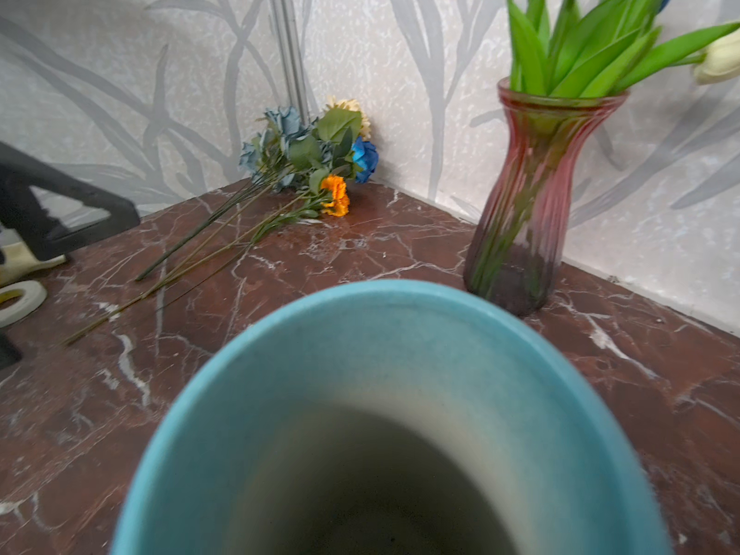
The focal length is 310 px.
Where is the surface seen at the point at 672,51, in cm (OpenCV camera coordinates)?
(19.8, -13.9, 19.8)

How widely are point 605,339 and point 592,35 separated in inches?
10.66

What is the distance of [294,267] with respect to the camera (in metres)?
0.45

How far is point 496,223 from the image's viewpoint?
1.078ft

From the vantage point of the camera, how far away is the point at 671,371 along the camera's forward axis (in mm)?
300

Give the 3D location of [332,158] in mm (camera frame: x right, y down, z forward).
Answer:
(-63, -192, 542)

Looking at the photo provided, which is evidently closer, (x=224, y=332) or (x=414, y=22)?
(x=224, y=332)

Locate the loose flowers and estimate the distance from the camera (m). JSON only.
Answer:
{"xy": [314, 149], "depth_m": 0.529}

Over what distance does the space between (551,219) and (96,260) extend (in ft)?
2.03

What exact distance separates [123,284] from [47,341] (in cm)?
9.7

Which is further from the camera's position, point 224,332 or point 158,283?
point 158,283

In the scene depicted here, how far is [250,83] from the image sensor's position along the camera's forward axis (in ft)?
2.25

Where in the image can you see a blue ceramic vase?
(381, 346)

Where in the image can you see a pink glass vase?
(534,192)

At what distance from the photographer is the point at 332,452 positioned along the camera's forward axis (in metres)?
0.10

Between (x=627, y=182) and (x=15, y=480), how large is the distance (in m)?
0.68

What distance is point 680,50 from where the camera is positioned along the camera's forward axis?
0.20m

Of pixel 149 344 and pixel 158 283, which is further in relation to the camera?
pixel 158 283

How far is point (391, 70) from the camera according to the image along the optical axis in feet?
1.80

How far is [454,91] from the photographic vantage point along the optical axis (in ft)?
1.59
